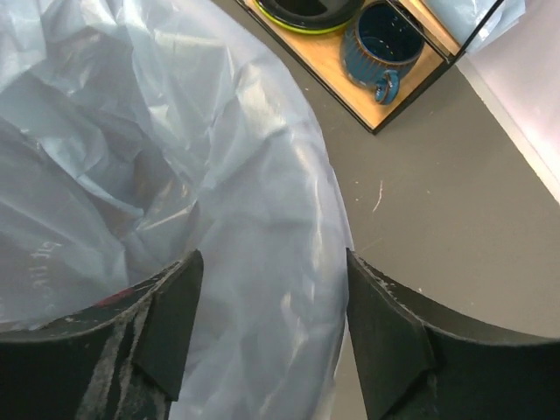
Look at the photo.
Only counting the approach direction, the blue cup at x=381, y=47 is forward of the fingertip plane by 11.6 inches.
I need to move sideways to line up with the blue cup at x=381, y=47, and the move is 4.5 inches right.
